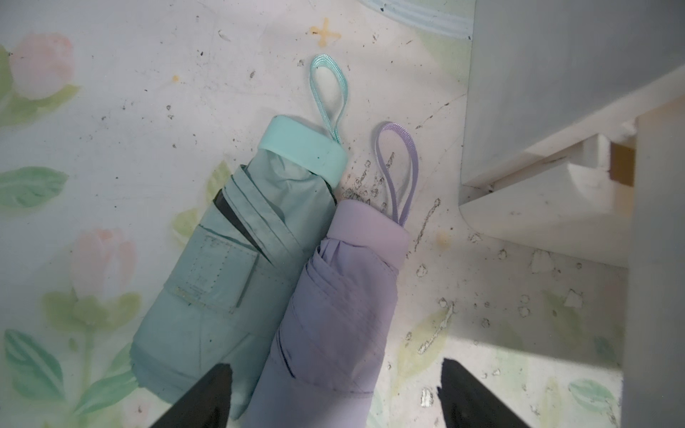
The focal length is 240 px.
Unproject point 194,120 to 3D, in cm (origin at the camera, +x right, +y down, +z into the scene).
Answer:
(-9.7, -7.1, 16.6)

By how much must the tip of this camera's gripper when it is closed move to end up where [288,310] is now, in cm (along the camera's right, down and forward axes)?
(-2.4, -1.1, 3.0)

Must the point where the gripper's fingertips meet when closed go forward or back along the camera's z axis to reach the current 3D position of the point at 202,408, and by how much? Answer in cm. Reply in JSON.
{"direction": "back", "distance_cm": 2.3}

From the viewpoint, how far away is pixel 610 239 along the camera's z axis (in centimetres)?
13.1

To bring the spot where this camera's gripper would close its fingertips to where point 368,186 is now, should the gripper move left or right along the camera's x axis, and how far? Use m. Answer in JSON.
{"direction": "right", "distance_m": 0.024}

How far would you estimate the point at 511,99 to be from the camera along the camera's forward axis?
0.145m

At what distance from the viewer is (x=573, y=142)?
4.33 inches

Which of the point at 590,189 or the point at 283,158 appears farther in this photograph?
the point at 283,158

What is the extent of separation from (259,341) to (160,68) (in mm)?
185

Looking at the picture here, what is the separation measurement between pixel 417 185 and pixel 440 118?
0.055 metres

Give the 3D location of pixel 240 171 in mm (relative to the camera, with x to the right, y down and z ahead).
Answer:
(-55, -31, 140)

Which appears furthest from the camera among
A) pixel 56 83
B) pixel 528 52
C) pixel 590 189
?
pixel 56 83

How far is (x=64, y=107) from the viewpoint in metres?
0.158

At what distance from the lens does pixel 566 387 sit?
0.173 metres

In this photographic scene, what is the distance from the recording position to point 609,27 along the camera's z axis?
98 millimetres

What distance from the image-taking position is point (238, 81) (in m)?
0.172

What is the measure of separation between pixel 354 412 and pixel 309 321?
4.7 centimetres

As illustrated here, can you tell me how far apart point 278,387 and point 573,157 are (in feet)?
0.552

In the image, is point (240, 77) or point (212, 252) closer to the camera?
point (212, 252)

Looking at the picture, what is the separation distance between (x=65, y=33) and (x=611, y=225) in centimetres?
33.9

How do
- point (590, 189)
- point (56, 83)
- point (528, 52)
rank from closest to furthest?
1. point (590, 189)
2. point (528, 52)
3. point (56, 83)

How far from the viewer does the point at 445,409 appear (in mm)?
89

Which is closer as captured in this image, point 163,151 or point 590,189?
point 590,189

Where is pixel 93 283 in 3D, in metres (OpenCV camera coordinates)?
(-0.149, 0.031, 0.148)

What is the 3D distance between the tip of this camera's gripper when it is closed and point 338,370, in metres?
0.024

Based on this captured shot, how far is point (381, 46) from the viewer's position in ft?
0.613

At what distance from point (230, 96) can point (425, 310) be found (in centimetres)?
19.8
